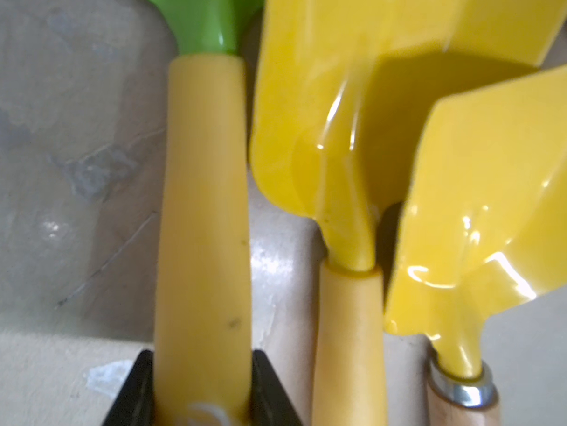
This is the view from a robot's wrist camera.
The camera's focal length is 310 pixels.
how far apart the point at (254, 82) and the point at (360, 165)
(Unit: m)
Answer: The distance from the point at (254, 82) to the point at (360, 165) is 0.037 meters.
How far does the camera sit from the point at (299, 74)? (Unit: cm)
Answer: The depth of the point at (299, 74) is 7.4 centimeters.
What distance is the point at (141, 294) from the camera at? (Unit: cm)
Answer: The point at (141, 294) has a depth from the camera of 9.0 centimeters.
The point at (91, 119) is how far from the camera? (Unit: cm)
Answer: The point at (91, 119) sits 6.6 centimeters from the camera.
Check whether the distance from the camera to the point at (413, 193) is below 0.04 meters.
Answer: Nope.
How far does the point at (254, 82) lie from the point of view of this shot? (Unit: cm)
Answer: The point at (254, 82) lies at roughly 7.7 centimeters from the camera.
